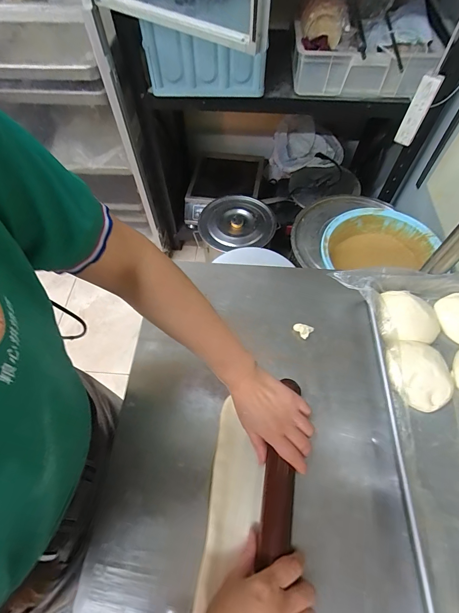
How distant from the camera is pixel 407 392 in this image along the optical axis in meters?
0.472

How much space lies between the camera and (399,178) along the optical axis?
1.210m

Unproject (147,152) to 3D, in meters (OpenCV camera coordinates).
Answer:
(-0.318, -0.599, 1.217)

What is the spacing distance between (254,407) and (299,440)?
0.236ft

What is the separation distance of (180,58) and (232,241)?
60.1 cm

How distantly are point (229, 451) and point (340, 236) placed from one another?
894 millimetres

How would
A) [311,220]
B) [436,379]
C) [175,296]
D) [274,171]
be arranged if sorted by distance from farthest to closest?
[274,171] > [311,220] > [436,379] > [175,296]

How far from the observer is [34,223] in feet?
0.751

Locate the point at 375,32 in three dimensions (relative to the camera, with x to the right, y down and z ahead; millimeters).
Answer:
(473, -889, 1016)

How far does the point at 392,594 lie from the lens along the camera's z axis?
0.389 metres

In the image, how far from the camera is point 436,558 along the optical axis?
365 millimetres

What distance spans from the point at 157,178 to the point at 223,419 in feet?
3.712

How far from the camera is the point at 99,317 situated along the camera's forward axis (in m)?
1.535

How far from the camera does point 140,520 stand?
16.27 inches

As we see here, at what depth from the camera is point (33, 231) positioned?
9.12 inches

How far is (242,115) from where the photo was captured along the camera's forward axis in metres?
1.554

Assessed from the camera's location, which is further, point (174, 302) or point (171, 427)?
point (171, 427)

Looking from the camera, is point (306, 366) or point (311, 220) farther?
point (311, 220)

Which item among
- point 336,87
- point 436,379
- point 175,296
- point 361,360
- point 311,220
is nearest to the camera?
point 175,296

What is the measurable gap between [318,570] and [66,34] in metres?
1.305

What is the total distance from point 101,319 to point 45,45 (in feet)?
3.386

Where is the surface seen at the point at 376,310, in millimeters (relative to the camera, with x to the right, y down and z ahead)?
(249, 7, 530)

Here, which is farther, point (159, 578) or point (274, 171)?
point (274, 171)
